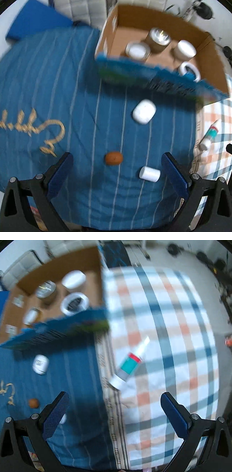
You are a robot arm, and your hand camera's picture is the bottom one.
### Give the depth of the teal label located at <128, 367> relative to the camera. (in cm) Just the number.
21.6

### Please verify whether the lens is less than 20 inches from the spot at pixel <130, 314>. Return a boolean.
true

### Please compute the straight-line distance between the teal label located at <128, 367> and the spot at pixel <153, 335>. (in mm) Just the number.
96

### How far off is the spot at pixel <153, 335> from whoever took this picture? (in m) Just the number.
0.238

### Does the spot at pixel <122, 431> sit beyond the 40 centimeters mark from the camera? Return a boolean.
false

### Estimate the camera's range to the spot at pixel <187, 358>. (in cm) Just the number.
22.7

